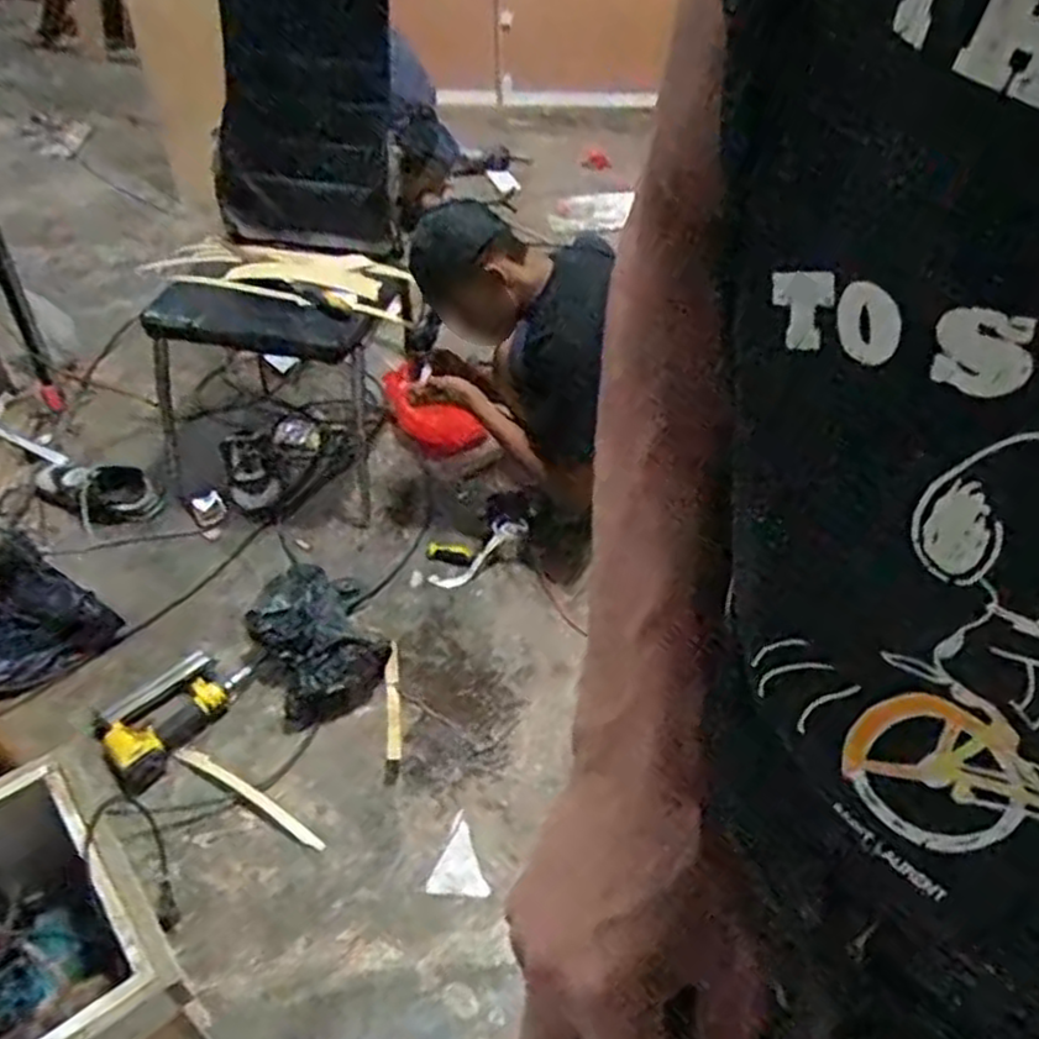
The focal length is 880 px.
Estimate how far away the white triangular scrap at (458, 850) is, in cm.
137.0
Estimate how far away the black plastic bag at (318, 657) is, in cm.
160.3
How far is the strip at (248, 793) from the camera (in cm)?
142.7
